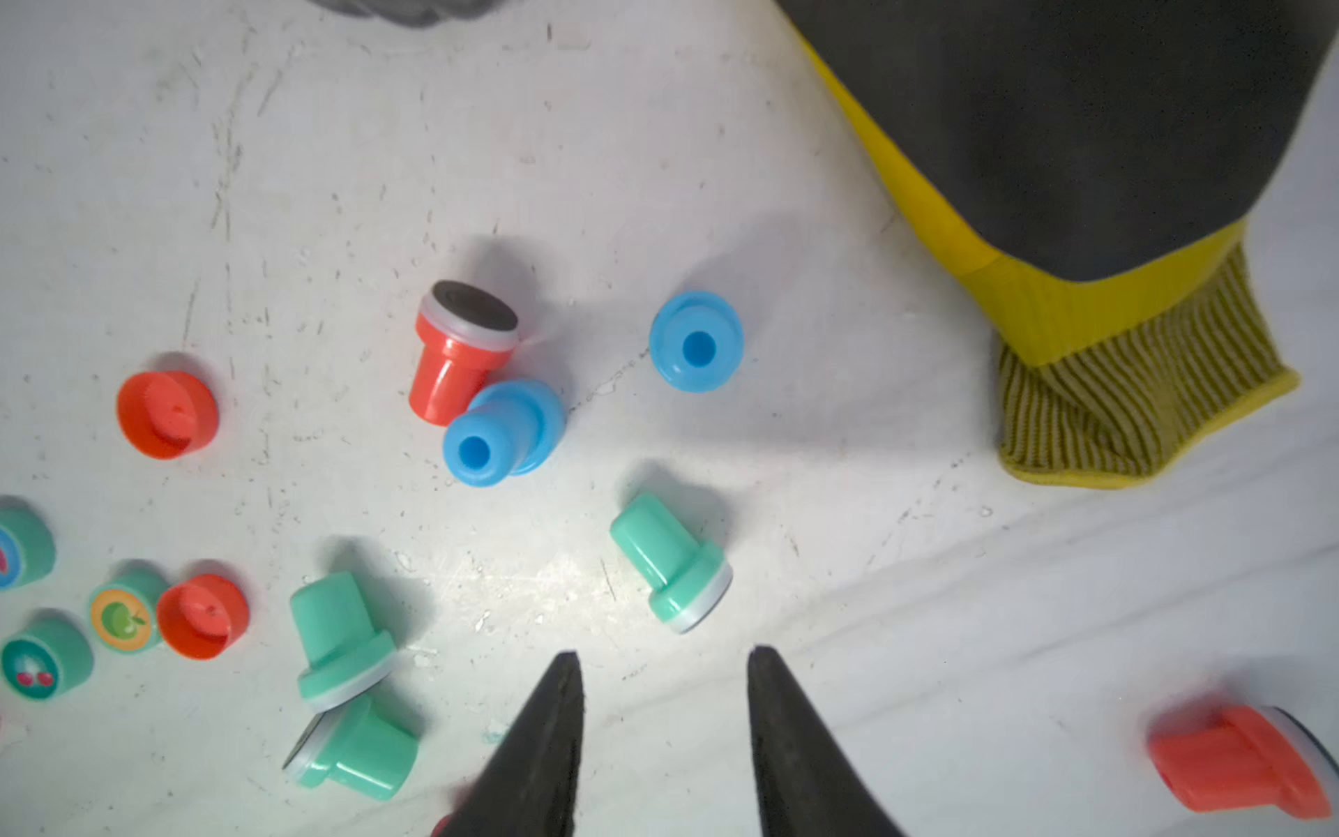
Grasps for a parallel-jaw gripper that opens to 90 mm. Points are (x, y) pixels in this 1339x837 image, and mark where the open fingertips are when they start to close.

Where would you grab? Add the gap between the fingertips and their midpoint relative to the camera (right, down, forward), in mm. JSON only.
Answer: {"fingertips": [[615, 591], [720, 488]], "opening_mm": 47, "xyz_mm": [2, 39, 148]}

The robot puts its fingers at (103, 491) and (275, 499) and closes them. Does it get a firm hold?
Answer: No

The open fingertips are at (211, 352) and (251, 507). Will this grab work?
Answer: No

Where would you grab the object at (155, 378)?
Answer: [[149, 333], [201, 488]]

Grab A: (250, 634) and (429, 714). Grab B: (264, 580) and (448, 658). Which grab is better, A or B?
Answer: B

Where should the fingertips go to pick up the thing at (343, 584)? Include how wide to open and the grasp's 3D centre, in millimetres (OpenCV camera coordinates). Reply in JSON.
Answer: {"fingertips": [[292, 654], [422, 589]], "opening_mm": 54, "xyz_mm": [-103, 67, 158]}

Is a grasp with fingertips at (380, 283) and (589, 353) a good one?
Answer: Yes

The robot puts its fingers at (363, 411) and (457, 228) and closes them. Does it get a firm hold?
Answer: No

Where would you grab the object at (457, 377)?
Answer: [[412, 324], [582, 450]]

